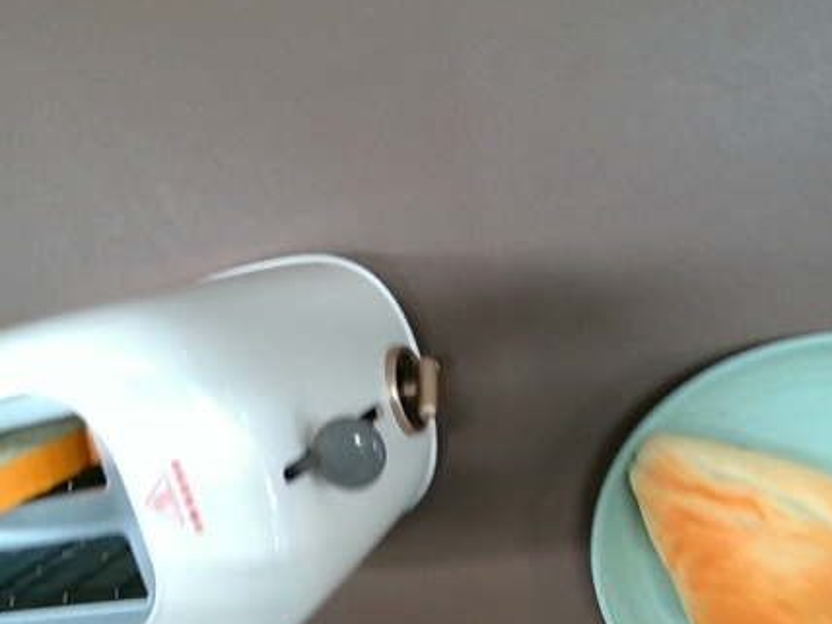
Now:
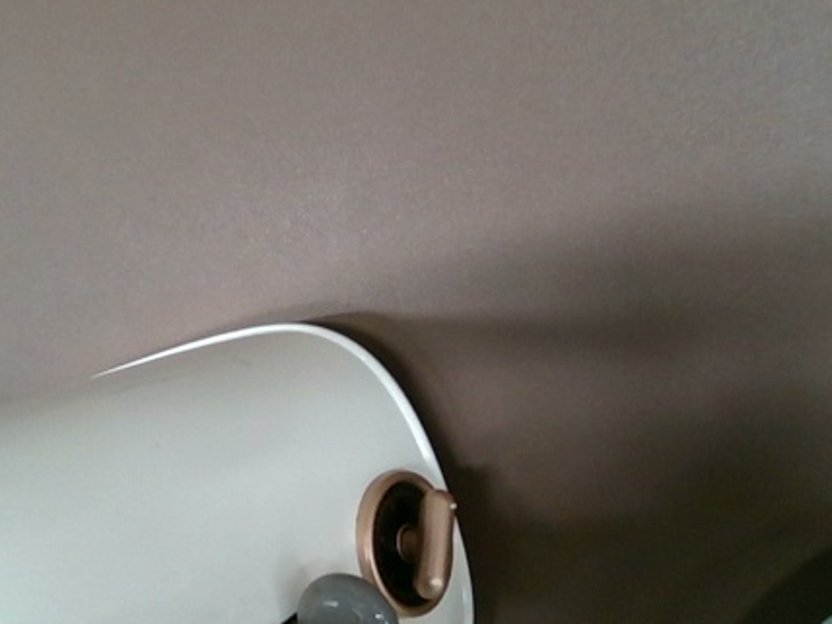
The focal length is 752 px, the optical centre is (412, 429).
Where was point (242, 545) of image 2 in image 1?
[340, 365]
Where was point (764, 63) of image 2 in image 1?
[614, 113]
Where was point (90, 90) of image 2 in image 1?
[139, 84]
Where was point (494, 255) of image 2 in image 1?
[454, 215]
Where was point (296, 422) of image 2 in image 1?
[347, 308]
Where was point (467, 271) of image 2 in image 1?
[435, 225]
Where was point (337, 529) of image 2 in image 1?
[377, 371]
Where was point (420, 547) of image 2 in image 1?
[420, 391]
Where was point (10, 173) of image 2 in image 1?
[48, 142]
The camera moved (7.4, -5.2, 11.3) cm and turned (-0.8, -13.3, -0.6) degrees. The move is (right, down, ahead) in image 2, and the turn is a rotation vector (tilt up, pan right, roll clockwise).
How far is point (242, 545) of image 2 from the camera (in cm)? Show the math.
In image 1: (340, 365)
Lens distortion: small
Corrected for the turn = (340, 365) rotated by (0.8, 13.3, 0.6) degrees = (516, 354)
Disparity in x = 516 - 242 = 274 px
Pixels from centre = 516 - 412 = 104 px
Depth = (focal length × move right - pixels from centre × move ahead) / disparity = (752 × 7.4 - 104 × 11.3) / 274 = (5564.8 - 1175.2) / 274 = 4389.6 / 274 = 16.0 cm
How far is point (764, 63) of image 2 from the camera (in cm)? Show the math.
In image 1: (614, 113)
Lens distortion: small
Corrected for the turn = (614, 113) rotated by (0.8, 13.3, 0.6) degrees = (823, 72)
Disparity in x = 823 - 764 = 59 px
Pixels from centre = 823 - 412 = 411 px
Depth = (focal length × move right - pixels from centre × move ahead) / disparity = (752 × 7.4 - 411 × 11.3) / 59 = (5564.8 - 4644.3) / 59 = 920.5 / 59 = 15.6 cm
